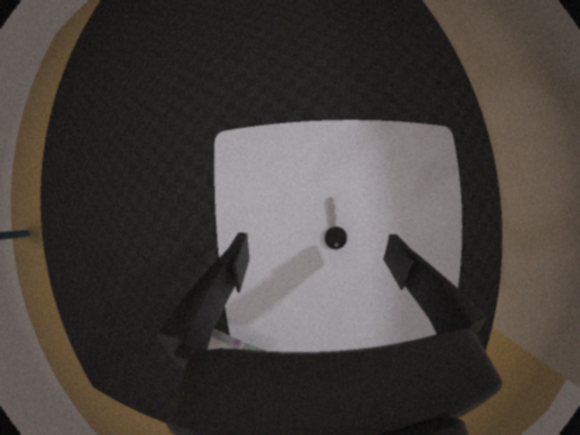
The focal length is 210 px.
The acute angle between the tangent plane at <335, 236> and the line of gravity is 90 degrees.
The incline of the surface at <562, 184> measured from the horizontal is 90 degrees.
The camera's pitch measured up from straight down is 5 degrees.
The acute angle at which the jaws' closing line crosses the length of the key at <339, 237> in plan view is 73 degrees.
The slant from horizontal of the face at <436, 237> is 0 degrees.
